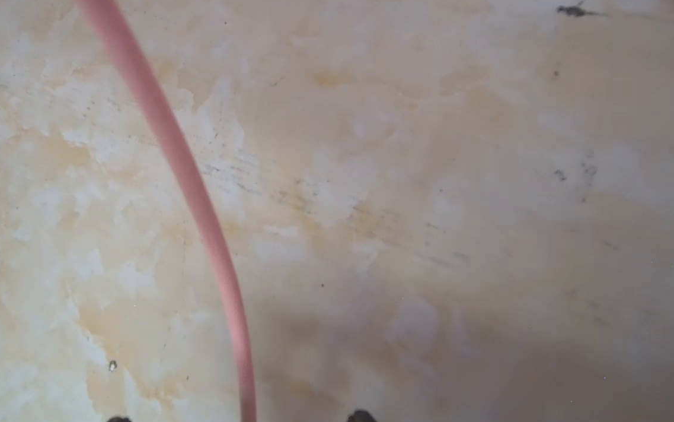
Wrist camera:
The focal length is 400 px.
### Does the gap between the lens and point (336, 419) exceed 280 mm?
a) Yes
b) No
b

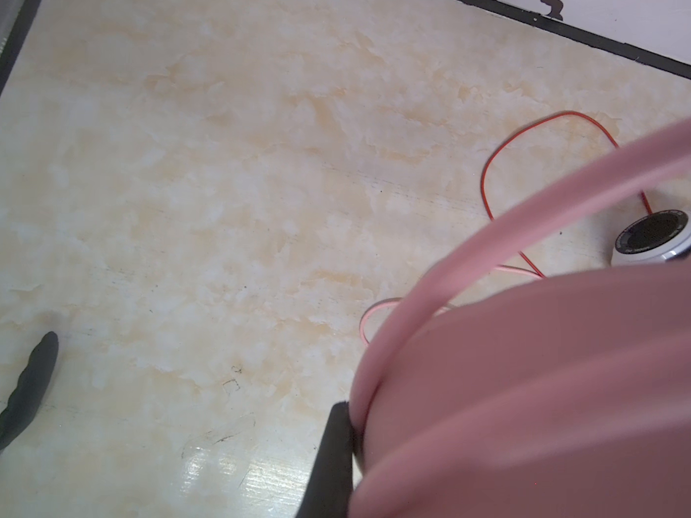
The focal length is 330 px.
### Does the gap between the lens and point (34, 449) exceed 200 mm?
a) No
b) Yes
b

